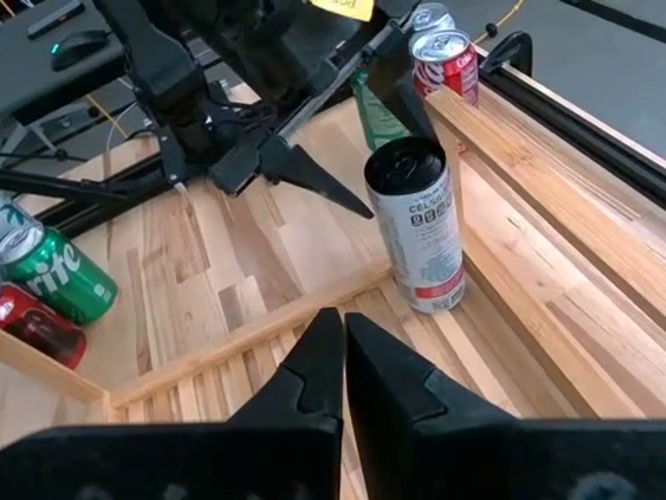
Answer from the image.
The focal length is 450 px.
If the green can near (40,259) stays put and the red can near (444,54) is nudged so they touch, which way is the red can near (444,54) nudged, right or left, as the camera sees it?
left

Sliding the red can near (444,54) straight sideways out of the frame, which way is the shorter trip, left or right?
right

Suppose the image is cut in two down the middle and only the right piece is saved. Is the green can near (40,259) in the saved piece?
no

